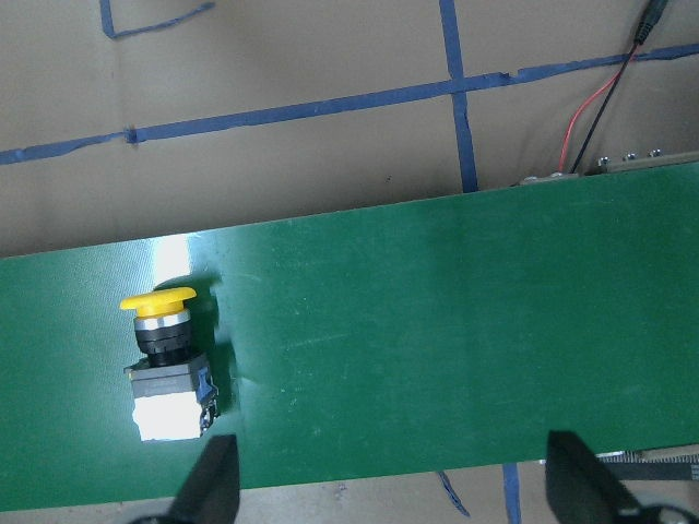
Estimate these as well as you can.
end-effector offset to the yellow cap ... left 11.4 cm, up 2.2 cm and forward 12.0 cm
